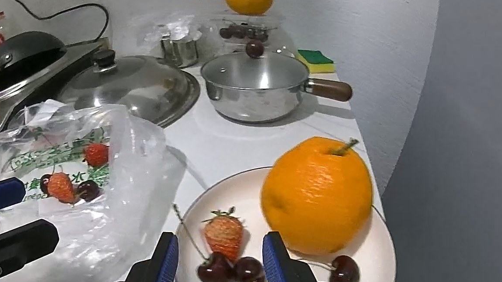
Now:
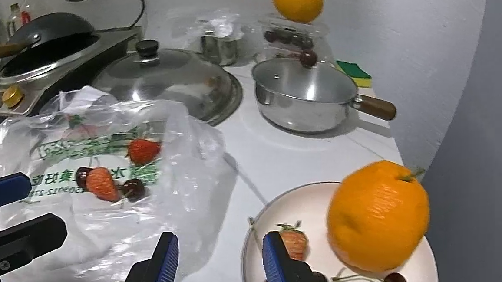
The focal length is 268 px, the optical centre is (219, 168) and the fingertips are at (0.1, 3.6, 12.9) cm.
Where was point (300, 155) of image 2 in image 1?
[251, 144]
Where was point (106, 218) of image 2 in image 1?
[64, 219]
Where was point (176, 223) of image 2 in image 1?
[120, 218]
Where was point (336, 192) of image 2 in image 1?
[268, 174]
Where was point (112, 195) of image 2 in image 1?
[69, 197]
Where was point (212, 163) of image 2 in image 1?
[152, 159]
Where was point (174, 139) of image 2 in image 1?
[119, 139]
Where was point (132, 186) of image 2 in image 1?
[86, 187]
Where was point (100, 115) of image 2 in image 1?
[58, 125]
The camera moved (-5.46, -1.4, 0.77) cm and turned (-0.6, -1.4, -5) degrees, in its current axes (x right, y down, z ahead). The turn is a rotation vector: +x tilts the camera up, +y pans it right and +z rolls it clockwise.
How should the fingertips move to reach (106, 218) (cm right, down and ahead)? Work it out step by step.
In image 1: (64, 219)
Lens distortion: too large to triangulate
Depth by eye ≈ 27.2 cm
Right of the camera ≈ -12.4 cm
Down from the camera ≈ 5.5 cm
Offset = (right, down, depth) - fingertips = (-12.4, 5.5, 27.2) - (0.1, 3.6, 12.9) = (-12.5, 1.9, 14.3) cm
Would the fingertips close on that exact spot? no
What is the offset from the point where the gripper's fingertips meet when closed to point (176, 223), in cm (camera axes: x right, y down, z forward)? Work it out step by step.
In image 1: (120, 218)
Lens distortion: too large to triangulate
Depth by eye ≈ 22.1 cm
Right of the camera ≈ -3.6 cm
Down from the camera ≈ 4.7 cm
Offset = (right, down, depth) - fingertips = (-3.6, 4.7, 22.1) - (0.1, 3.6, 12.9) = (-3.7, 1.1, 9.2) cm
Would the fingertips close on that exact spot? no
